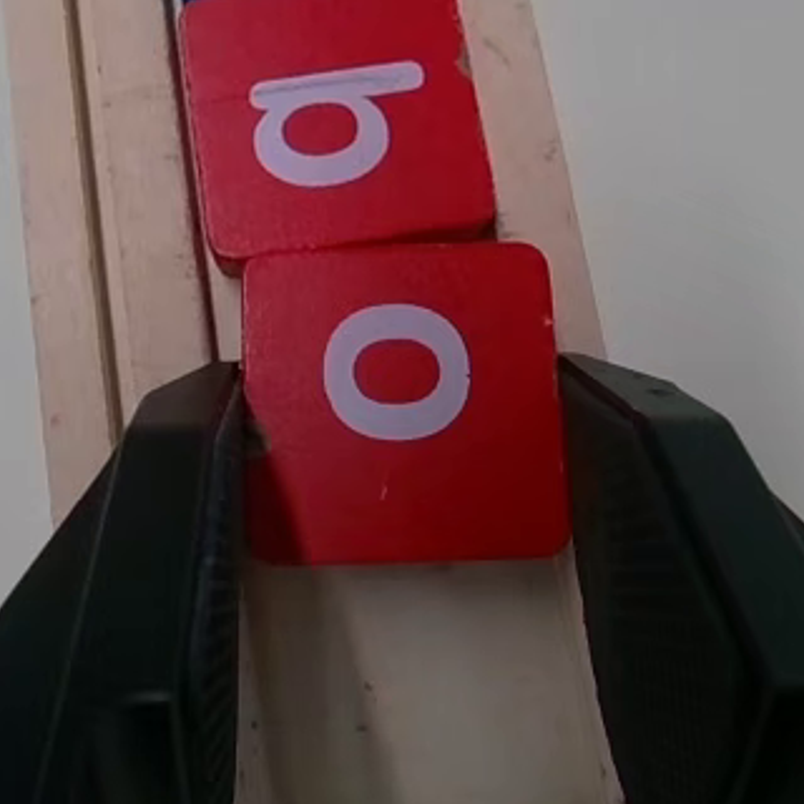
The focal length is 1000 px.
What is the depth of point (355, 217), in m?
0.103
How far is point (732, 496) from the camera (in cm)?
6.9
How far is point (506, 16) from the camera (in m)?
0.118
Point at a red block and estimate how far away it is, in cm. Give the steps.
Position in the image: (398, 360)
Endpoints: (395, 246), (410, 560)
Size in the image = √((410 - 395)² + (560 - 246)²) = 314 px
True size ≈ 2.9 cm
Distance = focal length × true size / size in the image = 1000 × 2.9 / 314 = 9.2 cm
